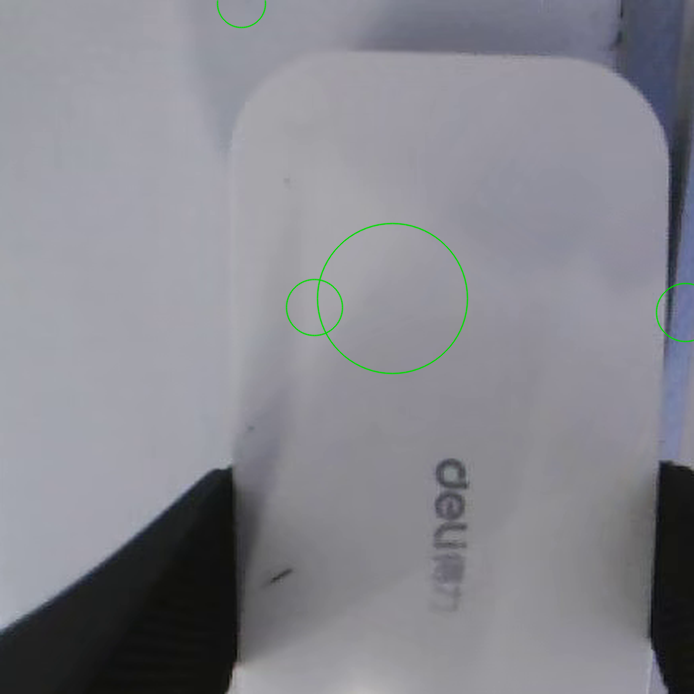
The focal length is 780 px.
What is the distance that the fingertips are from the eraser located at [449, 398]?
2.4 centimeters

